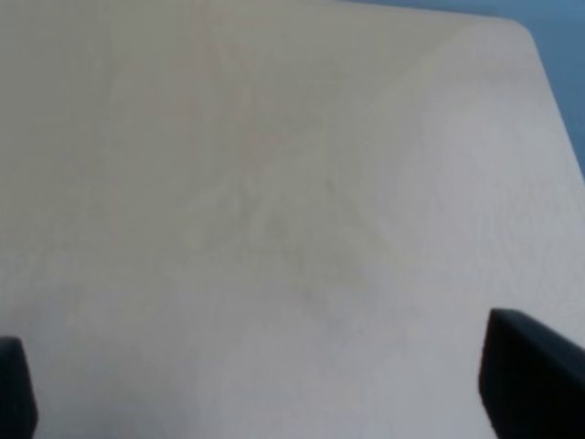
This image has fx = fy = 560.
1. Not the pixel distance, the real one: how far is the surface at (274, 362) from the surface at (351, 421)? Measure in meters.
A straight line from the surface at (274, 362) to the surface at (351, 421) would be 0.062 m long.
2. Not the pixel distance, the real one: how far is the surface at (113, 162) from the surface at (403, 300)? Measure in meters.
A straight line from the surface at (113, 162) to the surface at (403, 300) would be 0.256 m long.
3. Not the pixel distance, the real one: how far is the surface at (511, 20) from the surface at (559, 260)? Measure in meters.
A straight line from the surface at (511, 20) to the surface at (559, 260) would be 0.303 m long.
4. distance from camera to the surface at (351, 421)? Measure in meters.
The camera sees the surface at (351, 421) at a depth of 0.358 m.
